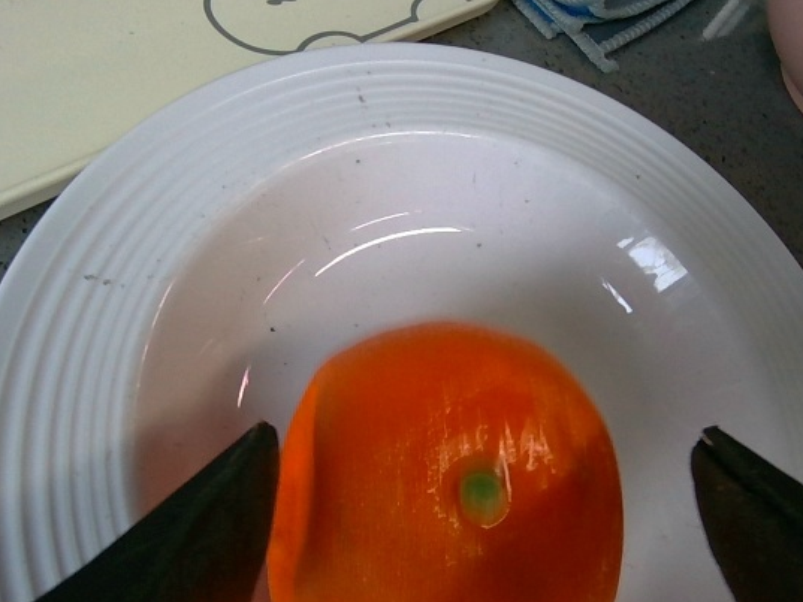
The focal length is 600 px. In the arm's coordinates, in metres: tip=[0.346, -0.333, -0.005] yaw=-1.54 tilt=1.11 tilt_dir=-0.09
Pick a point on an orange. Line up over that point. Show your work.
Orange: pixel (449, 526)
Spot straight below the gripper: (475, 447)
Error right in the image ≈ -0.003 m
Error up in the image ≈ -0.013 m
Image right, in the arm's axes = (cos(yaw), sin(yaw)) = (cos(-1.54), sin(-1.54)) = (0.031, -1.000)
Image up, in the arm's axes = (-sin(yaw), cos(yaw)) = (1.000, 0.031)
Move = error right × image right + error up × image up = -0.003 × (0.031, -1.000) + (-0.013) × (1.000, 0.031) = (-0.013, 0.003) m
Target = tip + move = (0.346, -0.333) + (-0.013, 0.003) = (0.333, -0.330) m
Distance to move = √((-0.013)² + 0.003²) = 0.013 m
Lined up to begin with (within 0.02 m)? 0.013 < 0.02, so yes
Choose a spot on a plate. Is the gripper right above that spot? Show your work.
Plate: pixel (332, 196)
Spot straight below the gripper: (475, 447)
Error right in the image ≈ -0.029 m
Error up in the image ≈ 0.081 m
Image right, in the arm's axes = (cos(yaw), sin(yaw)) = (cos(-1.54), sin(-1.54)) = (0.031, -1.000)
Image up, in the arm's axes = (-sin(yaw), cos(yaw)) = (1.000, 0.031)
Move = error right × image right + error up × image up = -0.029 × (0.031, -1.000) + 0.081 × (1.000, 0.031) = (0.080, 0.032) m
Target = tip + move = (0.346, -0.333) + (0.080, 0.032) = (0.426, -0.301) m
Distance to move = √(0.080² + 0.032²) = 0.086 m
Lined up (within 0.02 m)? 0.086 ≥ 0.02, so no
